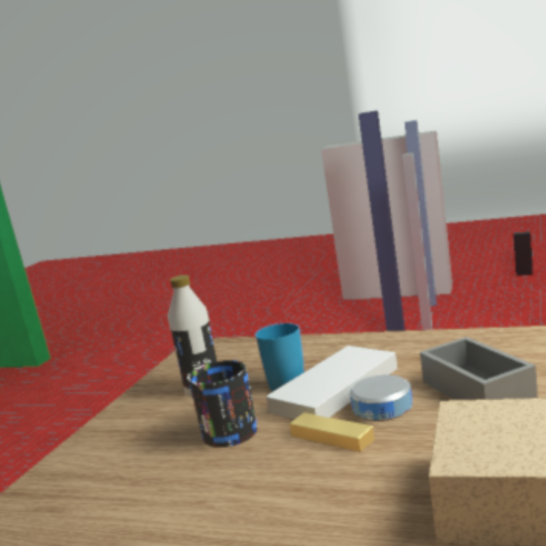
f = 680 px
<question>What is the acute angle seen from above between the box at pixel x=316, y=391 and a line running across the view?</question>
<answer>about 48°</answer>
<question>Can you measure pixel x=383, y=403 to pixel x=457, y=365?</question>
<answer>about 179mm</answer>
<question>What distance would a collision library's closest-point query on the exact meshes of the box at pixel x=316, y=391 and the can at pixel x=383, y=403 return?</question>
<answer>about 13mm</answer>
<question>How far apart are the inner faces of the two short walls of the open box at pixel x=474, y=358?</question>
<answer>about 136mm</answer>
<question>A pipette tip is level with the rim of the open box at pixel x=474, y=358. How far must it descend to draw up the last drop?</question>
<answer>about 42mm</answer>
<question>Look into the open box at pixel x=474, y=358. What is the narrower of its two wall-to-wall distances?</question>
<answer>about 69mm</answer>
